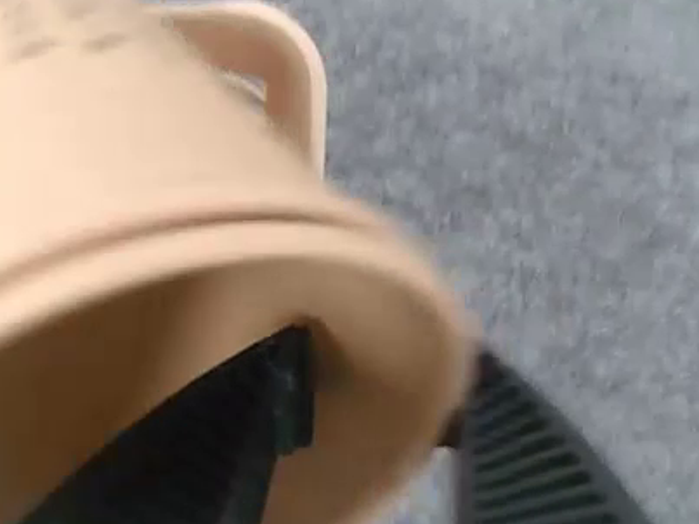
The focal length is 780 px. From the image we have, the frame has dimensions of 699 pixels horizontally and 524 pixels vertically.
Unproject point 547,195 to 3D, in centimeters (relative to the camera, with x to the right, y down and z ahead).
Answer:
(8.0, -2.7, 31.5)

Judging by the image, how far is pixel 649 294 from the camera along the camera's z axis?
31.2 cm

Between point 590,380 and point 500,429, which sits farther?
point 590,380

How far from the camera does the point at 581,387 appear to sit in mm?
303

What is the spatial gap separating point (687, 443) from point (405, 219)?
0.139 metres

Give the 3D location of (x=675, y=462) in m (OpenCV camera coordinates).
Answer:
(0.125, 0.077, 0.302)

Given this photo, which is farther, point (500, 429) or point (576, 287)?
point (576, 287)

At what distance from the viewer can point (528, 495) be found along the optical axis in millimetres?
94

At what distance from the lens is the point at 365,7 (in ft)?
1.052

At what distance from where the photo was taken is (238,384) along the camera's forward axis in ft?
0.384

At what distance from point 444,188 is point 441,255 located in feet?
0.091

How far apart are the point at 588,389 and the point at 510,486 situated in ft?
0.725

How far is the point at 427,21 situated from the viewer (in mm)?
323

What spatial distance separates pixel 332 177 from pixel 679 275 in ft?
0.479

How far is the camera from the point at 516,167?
0.315m

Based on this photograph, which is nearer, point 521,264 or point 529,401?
point 529,401

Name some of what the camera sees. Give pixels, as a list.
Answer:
- brown paper cup (94,262)

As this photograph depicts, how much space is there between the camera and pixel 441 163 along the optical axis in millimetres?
312
